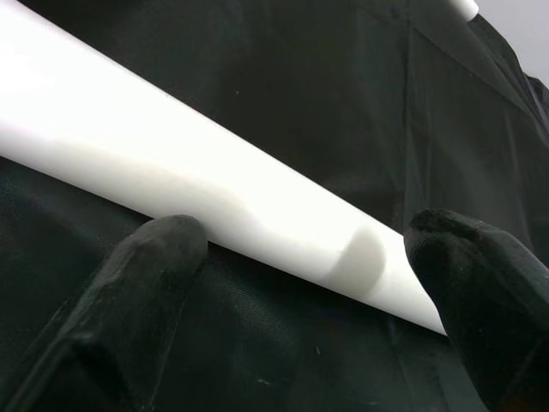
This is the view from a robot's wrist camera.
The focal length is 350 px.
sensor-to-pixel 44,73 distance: 84 mm
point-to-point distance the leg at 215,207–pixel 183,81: 57 mm
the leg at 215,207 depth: 103 mm
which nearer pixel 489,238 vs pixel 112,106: pixel 489,238
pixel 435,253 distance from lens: 83 mm
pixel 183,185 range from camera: 99 mm
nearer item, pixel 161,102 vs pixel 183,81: pixel 161,102
